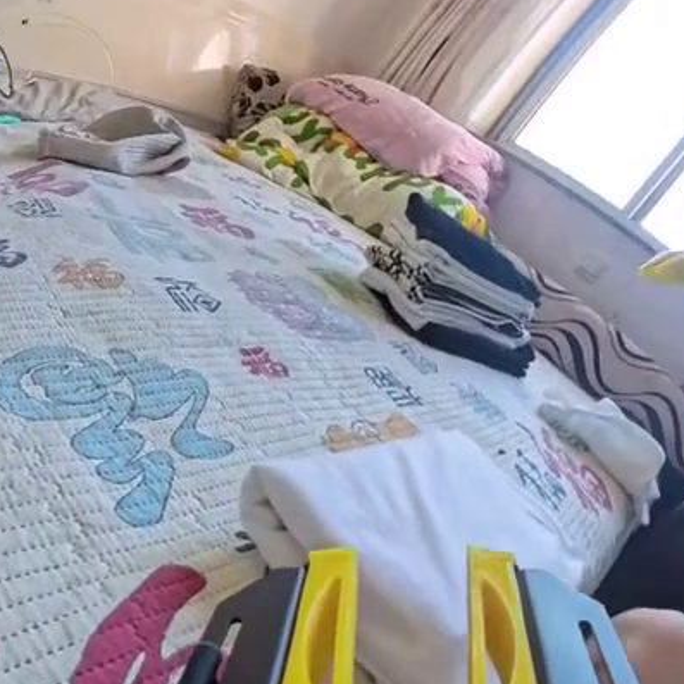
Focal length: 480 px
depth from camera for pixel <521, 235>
around 6.2ft
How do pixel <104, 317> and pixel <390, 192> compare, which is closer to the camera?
pixel <104, 317>
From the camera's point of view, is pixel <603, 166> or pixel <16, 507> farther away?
pixel <603, 166>
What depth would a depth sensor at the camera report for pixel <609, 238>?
around 5.6ft
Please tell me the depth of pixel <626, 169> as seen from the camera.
around 6.2ft
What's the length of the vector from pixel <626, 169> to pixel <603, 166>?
around 0.3ft
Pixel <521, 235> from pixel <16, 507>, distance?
around 6.5ft
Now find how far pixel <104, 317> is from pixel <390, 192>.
around 4.4ft
